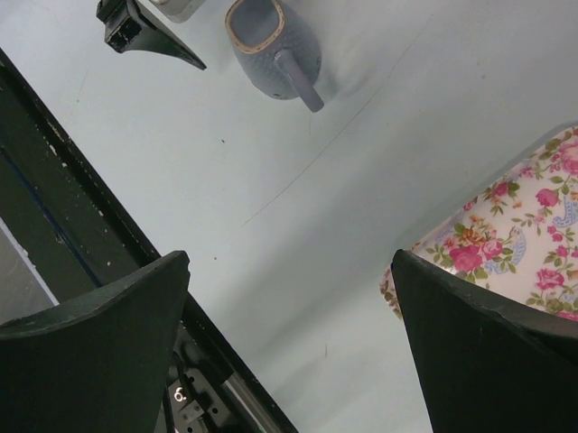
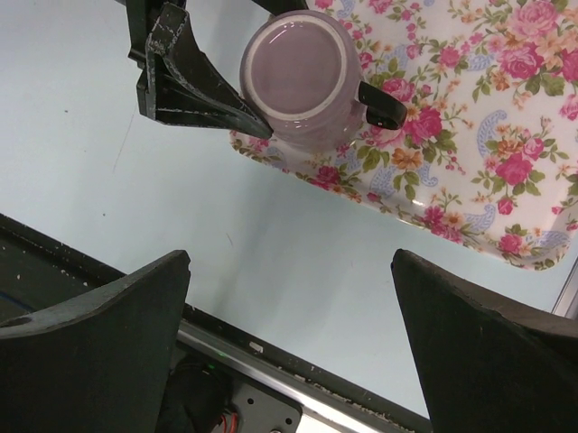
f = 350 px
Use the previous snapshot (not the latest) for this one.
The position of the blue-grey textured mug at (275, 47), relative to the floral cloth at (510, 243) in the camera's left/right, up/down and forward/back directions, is 194 mm to the left, 143 mm up and 41 mm back.
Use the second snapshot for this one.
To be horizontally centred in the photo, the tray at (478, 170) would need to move left.
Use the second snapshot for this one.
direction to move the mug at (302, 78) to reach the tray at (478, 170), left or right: right
